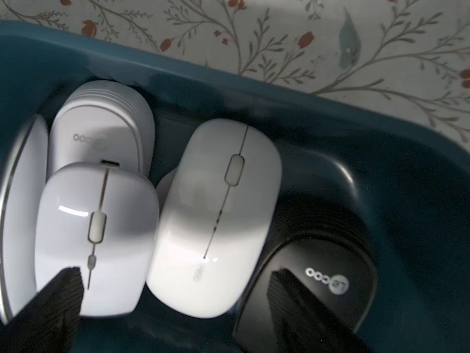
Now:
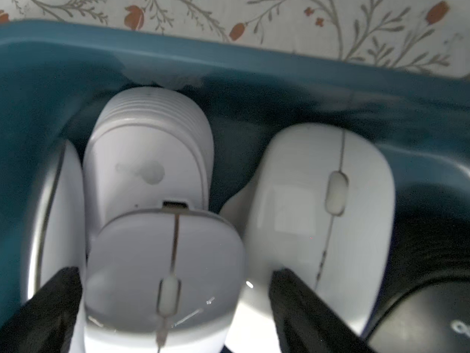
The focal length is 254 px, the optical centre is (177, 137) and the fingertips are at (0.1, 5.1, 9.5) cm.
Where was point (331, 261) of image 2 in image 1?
[225, 218]
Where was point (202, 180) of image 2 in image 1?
[139, 152]
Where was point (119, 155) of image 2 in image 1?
[77, 127]
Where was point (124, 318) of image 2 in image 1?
[63, 243]
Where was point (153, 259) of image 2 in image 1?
[86, 199]
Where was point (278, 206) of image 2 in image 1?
[191, 176]
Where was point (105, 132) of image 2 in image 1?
[68, 110]
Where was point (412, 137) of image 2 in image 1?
[296, 135]
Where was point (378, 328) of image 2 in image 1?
[262, 271]
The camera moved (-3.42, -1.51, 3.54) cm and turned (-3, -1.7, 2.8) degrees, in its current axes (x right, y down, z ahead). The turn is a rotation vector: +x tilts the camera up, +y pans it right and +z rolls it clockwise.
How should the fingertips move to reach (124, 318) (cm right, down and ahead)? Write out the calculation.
Match in image 1: (63, 243)
Lens distortion: small
Without the rotation = (63, 243) rotated by (3, 1.7, -2.8) degrees = (79, 232)
Parallax in y = 232 - 318 = -86 px
Pixels from centre = 232 - 137 = 95 px
Depth = (focal length × move down - pixels from centre × move ahead) / parallax = (254 × (-1.51) - 95 × 3.54) / (-86) = (-383.54 - 336.3) / (-86) = -719.84 / (-86) = 8.4 cm
Right of the camera ≈ -1.7 cm
Down from the camera ≈ 5.6 cm
Offset = (right, down, depth) - fingertips = (-1.7, 5.6, 8.4) - (0.1, 5.1, 9.5) = (-1.8, 0.5, -1.1) cm
If I closed now, would that point be between the fingertips? yes
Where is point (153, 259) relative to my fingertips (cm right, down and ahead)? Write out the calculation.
Match in image 1: (86, 199)
Lens distortion: small
Without the rotation = (86, 199) rotated by (3, 1.7, -2.8) degrees = (98, 189)
Parallax in y = 189 - 259 = -70 px
Pixels from centre = 189 - 137 = 52 px
Depth = (focal length × move down - pixels from centre × move ahead) / parallax = (254 × (-1.51) - 52 × 3.54) / (-70) = (-383.54 - 184.08) / (-70) = -567.62 / (-70) = 8.1 cm
Right of the camera ≈ -0.8 cm
Down from the camera ≈ 3.7 cm
Offset = (right, down, depth) - fingertips = (-0.8, 3.7, 8.1) - (0.1, 5.1, 9.5) = (-0.9, -1.4, -1.4) cm
If I closed now, would that point be between the fingertips? no
